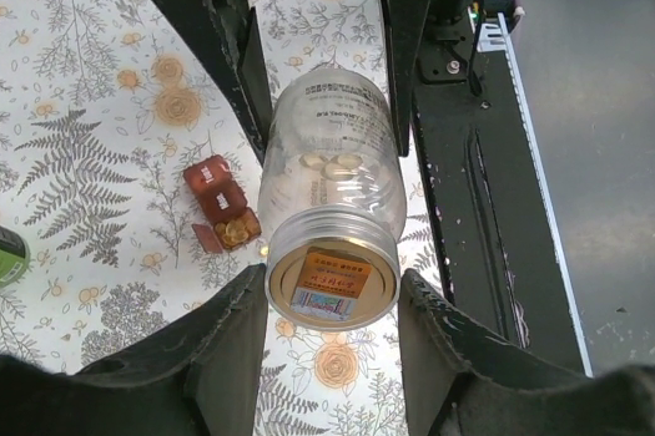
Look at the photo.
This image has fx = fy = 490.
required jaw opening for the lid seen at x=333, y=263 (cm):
3.6
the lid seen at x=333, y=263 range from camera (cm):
13.4
